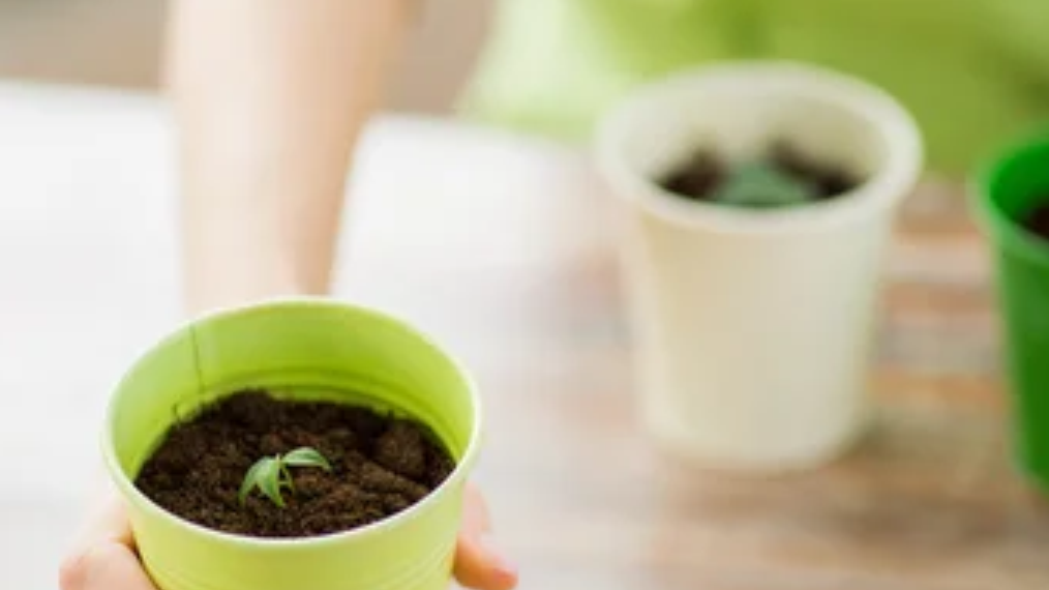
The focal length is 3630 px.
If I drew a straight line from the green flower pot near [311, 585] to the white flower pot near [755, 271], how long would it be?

305 mm.

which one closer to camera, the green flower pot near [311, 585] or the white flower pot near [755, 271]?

The green flower pot.

